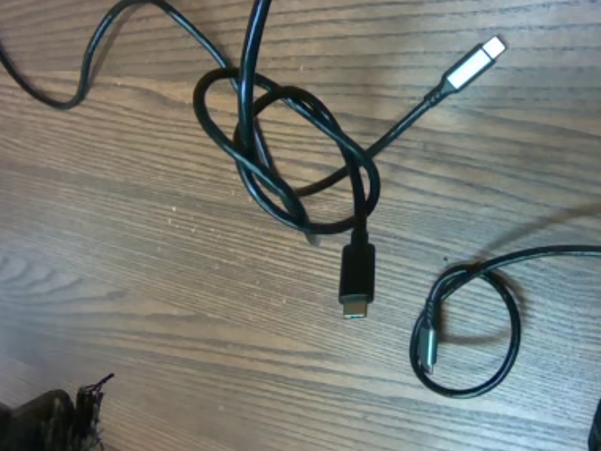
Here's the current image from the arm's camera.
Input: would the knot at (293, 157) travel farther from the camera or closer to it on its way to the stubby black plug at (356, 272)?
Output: Closer
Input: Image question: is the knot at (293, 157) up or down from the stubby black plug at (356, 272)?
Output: Up
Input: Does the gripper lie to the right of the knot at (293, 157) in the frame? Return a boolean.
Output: True
